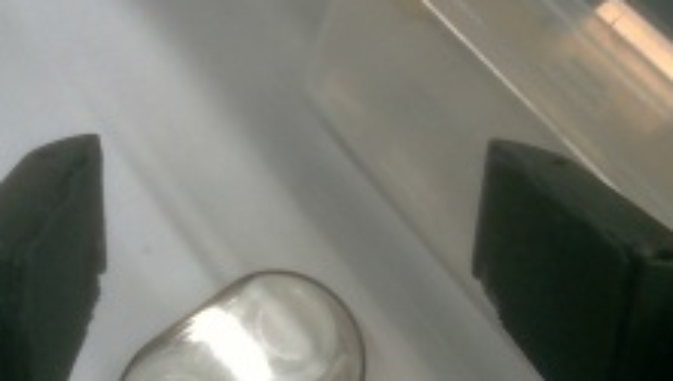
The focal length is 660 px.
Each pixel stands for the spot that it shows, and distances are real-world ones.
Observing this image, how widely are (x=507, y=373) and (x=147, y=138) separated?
120 mm

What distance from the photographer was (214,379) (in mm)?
151

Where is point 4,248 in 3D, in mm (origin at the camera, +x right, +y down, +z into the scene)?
(-34, 6, 64)

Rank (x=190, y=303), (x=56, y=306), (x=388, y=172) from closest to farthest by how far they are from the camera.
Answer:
(x=56, y=306) → (x=190, y=303) → (x=388, y=172)

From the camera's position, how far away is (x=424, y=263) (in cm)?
20.2

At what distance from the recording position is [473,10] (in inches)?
4.59

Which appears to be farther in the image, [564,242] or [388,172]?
[388,172]

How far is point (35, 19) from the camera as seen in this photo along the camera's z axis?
0.646 feet

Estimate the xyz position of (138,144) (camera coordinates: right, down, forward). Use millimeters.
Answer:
(-58, -13, 188)

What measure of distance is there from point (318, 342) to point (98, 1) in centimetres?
13.2

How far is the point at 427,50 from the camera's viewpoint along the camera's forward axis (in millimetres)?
150

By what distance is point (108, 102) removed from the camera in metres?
0.192

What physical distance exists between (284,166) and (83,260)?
11.9 cm

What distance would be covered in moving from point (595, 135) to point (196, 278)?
4.16 inches

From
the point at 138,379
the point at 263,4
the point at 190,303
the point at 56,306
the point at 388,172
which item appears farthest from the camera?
the point at 263,4

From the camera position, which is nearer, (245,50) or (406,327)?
(406,327)

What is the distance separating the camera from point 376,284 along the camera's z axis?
0.193 metres

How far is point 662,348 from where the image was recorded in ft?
0.251

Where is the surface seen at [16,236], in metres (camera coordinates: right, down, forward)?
(-0.034, 0.005, 0.066)

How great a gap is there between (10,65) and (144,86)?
41mm

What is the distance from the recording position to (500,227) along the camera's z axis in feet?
0.318

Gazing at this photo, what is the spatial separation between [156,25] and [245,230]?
77 millimetres
